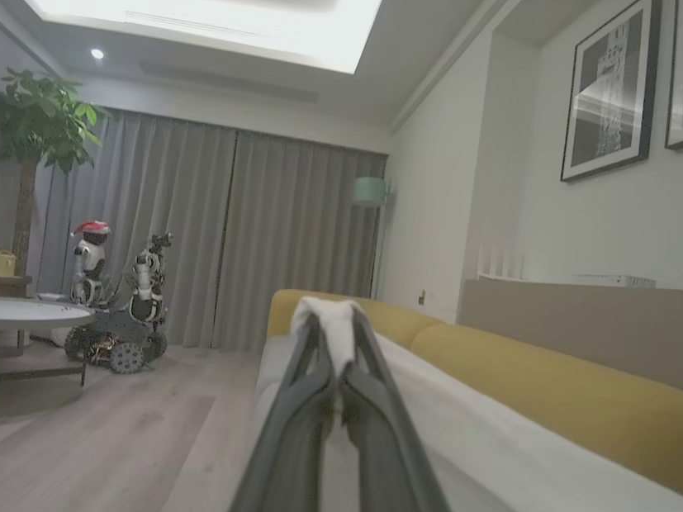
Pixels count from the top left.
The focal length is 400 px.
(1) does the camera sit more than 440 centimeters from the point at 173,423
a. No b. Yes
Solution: a
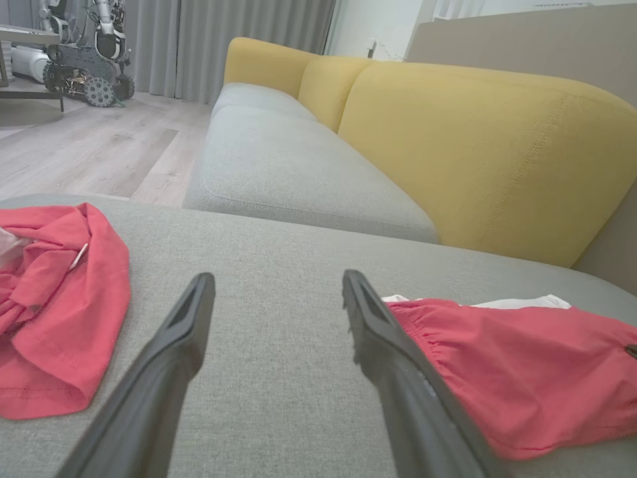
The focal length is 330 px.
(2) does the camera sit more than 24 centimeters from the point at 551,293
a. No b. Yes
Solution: b
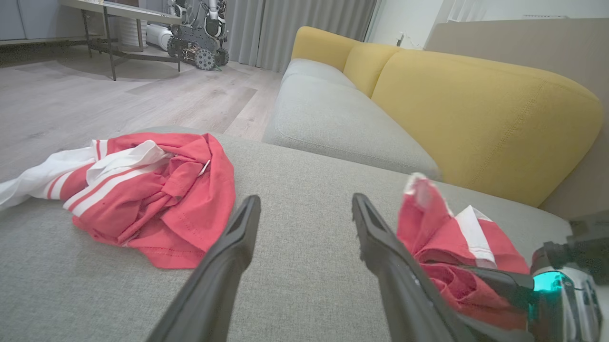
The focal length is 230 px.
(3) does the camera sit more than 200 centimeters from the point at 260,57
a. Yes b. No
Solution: a
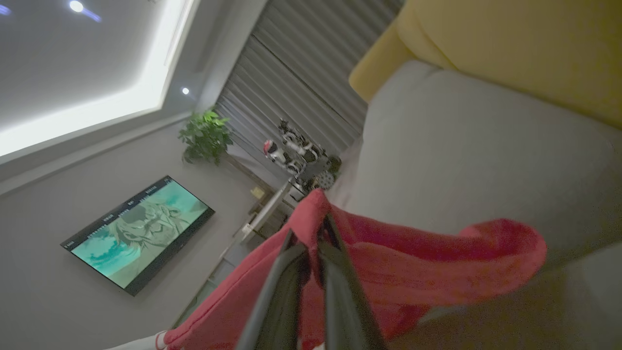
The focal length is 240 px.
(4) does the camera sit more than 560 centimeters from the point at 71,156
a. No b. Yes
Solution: a
